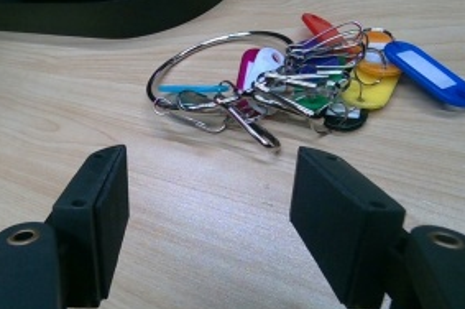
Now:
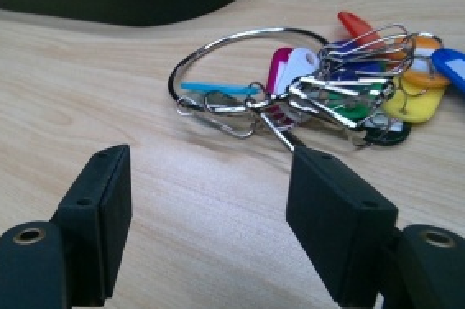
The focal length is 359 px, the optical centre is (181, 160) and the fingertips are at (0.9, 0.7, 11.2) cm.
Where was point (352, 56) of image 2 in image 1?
[313, 52]
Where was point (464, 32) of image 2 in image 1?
[416, 26]
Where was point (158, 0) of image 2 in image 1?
[137, 13]
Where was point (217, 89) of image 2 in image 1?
[189, 89]
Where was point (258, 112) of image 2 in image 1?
[227, 107]
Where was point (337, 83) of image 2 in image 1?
[298, 76]
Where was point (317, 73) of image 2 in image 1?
[281, 68]
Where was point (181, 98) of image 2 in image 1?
[157, 99]
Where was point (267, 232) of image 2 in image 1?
[241, 216]
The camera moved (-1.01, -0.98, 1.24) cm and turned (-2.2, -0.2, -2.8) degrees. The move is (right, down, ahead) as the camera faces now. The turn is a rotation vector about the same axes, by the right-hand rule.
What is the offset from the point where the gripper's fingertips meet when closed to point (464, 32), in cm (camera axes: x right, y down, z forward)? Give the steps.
Same point in image 1: (416, 26)
Lens distortion: small
Without the rotation = (416, 26) rotated by (2.2, 0.2, 2.8) degrees = (428, 22)
Parallax in x = 428 - 464 = -36 px
Pixels from centre = 428 - 181 = 247 px
Depth = (focal length * move right - pixels from centre * move ahead) / parallax = (359 * (-1.01) - 247 * 1.24) / (-36) = (-362.59 - 306.28) / (-36) = -668.87 / (-36) = 18.6 cm
Right of the camera ≈ 14.8 cm
Down from the camera ≈ -6.8 cm
Offset = (right, down, depth) - fingertips = (14.8, -6.8, 18.6) - (0.9, 0.7, 11.2) = (13.9, -7.5, 7.4) cm
Between the fingers? no
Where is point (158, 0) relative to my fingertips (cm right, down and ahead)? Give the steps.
Same point in image 1: (137, 13)
Lens distortion: small
Without the rotation = (137, 13) rotated by (2.2, 0.2, 2.8) degrees = (145, -5)
Parallax in x = 145 - 158 = -13 px
Pixels from centre = 145 - 181 = -36 px
Depth = (focal length * move right - pixels from centre * move ahead) / parallax = (359 * (-1.01) - (-36) * 1.24) / (-13) = (-362.59 - (-44.64)) / (-13) = -317.95 / (-13) = 24.5 cm
Right of the camera = (x - centre x) * depth / focal length = (158 - 181) * 24.5 / 359 = -1.6 cm
Down from the camera = (y - centre y) * depth / focal length = (0 - 160) * 24.5 / 359 = -10.9 cm
Offset = (right, down, depth) - fingertips = (-1.6, -10.9, 24.5) - (0.9, 0.7, 11.2) = (-2.5, -11.6, 13.3) cm
Between the fingers? no
